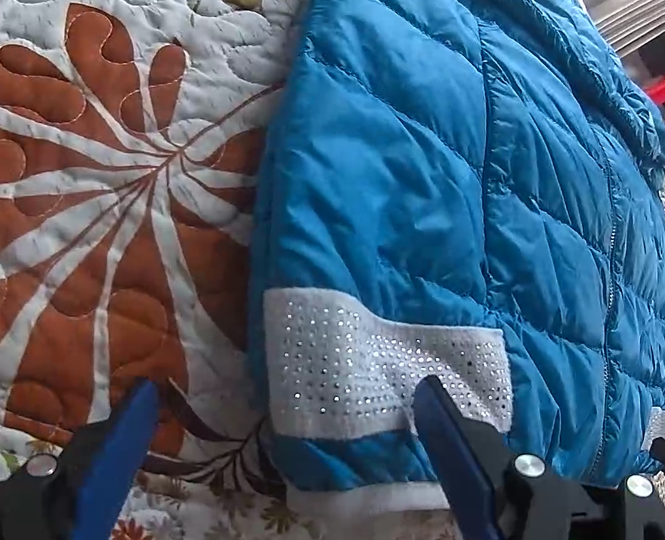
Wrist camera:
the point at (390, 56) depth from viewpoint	154mm
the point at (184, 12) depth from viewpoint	138mm
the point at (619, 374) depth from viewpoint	213mm
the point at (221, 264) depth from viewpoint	128mm
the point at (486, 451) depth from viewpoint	80mm
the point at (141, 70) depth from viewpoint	125mm
